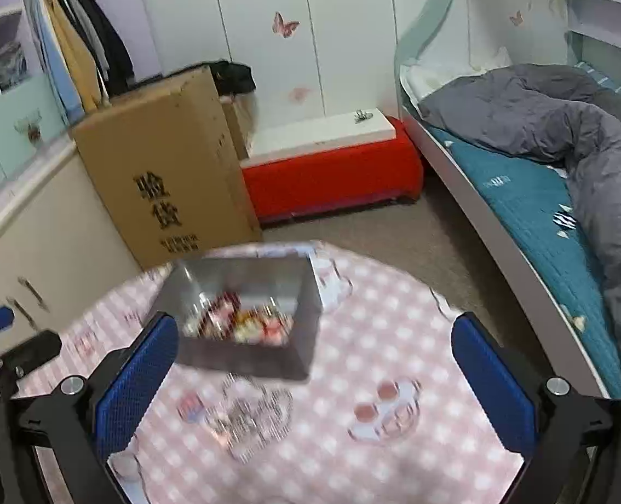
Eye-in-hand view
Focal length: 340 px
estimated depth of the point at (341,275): 0.362 meters
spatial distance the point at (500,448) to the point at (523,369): 0.199 meters
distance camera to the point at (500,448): 0.200 meters
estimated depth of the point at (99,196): 1.019 meters
